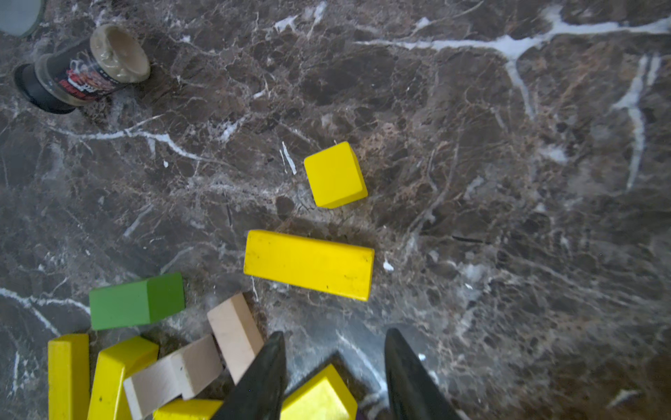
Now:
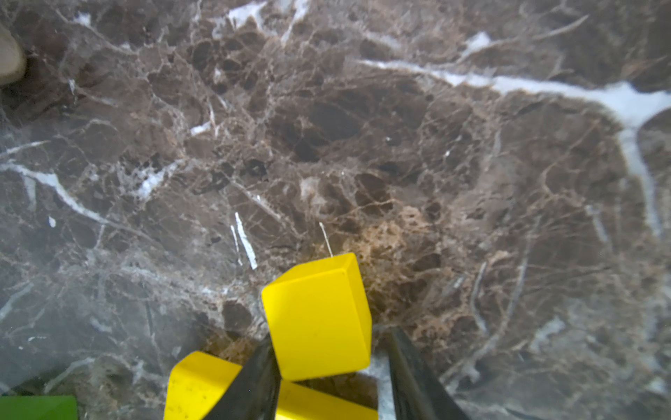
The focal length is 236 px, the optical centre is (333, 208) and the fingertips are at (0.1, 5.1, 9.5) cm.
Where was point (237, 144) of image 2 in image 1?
[282, 100]
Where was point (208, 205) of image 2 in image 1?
[265, 139]
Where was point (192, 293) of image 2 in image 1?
[256, 195]
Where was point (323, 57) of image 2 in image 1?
[332, 42]
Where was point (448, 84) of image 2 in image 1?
[406, 49]
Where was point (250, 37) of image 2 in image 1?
[288, 36]
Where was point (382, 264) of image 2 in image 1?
[373, 159]
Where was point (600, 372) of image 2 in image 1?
[507, 205]
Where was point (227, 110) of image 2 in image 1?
[275, 81]
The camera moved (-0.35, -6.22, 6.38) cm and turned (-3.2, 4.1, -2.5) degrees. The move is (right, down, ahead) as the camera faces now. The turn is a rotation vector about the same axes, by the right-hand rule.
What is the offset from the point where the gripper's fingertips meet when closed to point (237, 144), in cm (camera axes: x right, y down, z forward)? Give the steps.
Match in image 1: (282, 100)
Lens distortion: small, but non-square pixels can throw off triangulation
Estimated depth ≈ 11.2 cm
Right of the camera ≈ -4.6 cm
Down from the camera ≈ -2.8 cm
Offset = (right, down, depth) - fingertips = (-4.6, -2.8, 11.2) - (0.1, 5.1, 9.5) = (-4.7, -7.9, 1.7) cm
Is that point where the fingertips would close? no
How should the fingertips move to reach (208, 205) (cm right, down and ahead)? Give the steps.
Match in image 1: (265, 139)
Lens distortion: small, but non-square pixels can throw off triangulation
Estimated depth ≈ 11.5 cm
Right of the camera = (x - centre x) × depth / focal length = (208 - 333) × 11.5 / 236 = -6.1 cm
Down from the camera = (y - centre y) × depth / focal length = (205 - 208) × 11.5 / 236 = -0.1 cm
Offset = (right, down, depth) - fingertips = (-6.1, -0.1, 11.5) - (0.1, 5.1, 9.5) = (-6.2, -5.2, 2.0) cm
Is that point where the fingertips would close? no
